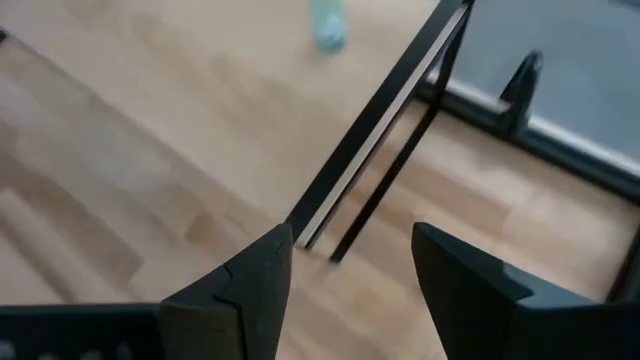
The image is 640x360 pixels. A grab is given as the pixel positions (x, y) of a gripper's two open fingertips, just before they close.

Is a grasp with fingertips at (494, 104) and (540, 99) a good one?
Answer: Yes

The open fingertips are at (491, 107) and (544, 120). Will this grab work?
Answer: Yes

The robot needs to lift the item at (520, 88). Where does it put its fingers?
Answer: [[498, 94], [538, 96]]

